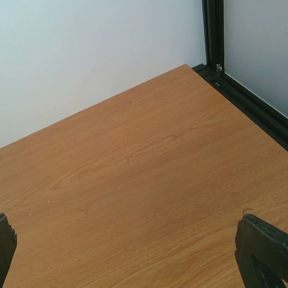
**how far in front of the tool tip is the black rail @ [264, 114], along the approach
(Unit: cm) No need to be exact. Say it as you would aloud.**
thirty centimetres

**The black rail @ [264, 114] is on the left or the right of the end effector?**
right

